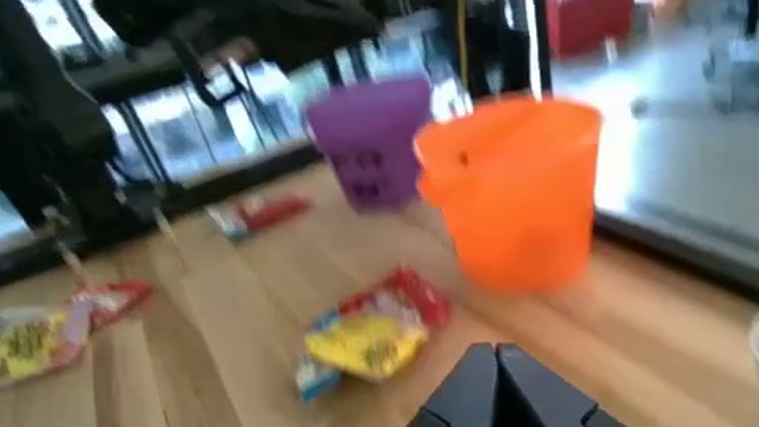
After exchanging the two side halves of this picture, would the right half contain the orange bucket seen at <527, 182>? Answer in JSON.
Answer:
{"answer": "no"}
Which would take fewer copies to span the length of a table: the yellow packet seen at <369, 342> or the orange bucket seen at <527, 182>? Answer in JSON.
Answer:
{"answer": "the orange bucket"}
Holding which one near the lens would let the robot see less of the scene, the orange bucket seen at <527, 182> or the yellow packet seen at <369, 342>? Answer in JSON.
Answer:
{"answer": "the orange bucket"}
